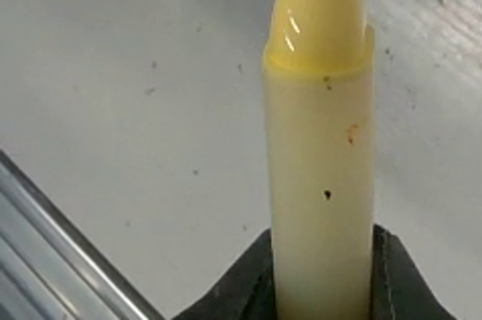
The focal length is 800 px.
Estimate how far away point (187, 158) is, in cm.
40.0
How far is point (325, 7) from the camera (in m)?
0.100
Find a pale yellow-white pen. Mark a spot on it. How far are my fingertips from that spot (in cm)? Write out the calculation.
Where the fingertips would meet: pixel (329, 249), depth ≈ 14.9 cm
Pale yellow-white pen: pixel (316, 63), depth ≈ 10.2 cm
Forward = object depth - fingertip depth = 10.2 - 14.9 = -4.7 cm
Right of the fingertips ≈ 0.0 cm
Down from the fingertips ≈ -2.9 cm
Distance = √(forward² + right² + down²) = √((-4.7)² + 0.0² + (-2.9)²) = 5.5 cm
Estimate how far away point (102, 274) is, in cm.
45.3
